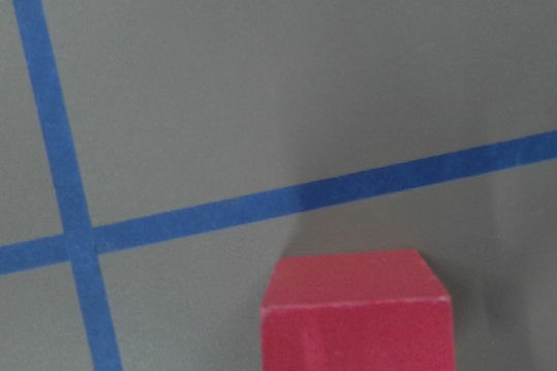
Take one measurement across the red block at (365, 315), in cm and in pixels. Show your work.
Real span ≈ 5.0 cm
Edges: (261, 315), (451, 315)
Apparent span = 451 - 261 = 190 px
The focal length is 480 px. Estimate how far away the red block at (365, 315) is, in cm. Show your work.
Depth = focal length × real span / apparent span = 480 × 5.0 / 190 = 12.6 cm
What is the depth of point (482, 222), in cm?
17.6
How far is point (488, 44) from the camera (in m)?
0.174
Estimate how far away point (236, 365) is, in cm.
17.6
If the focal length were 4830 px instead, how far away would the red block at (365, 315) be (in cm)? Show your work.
Depth = focal length × real span / apparent span = 4830 × 5.0 / 190 = 127.1 cm
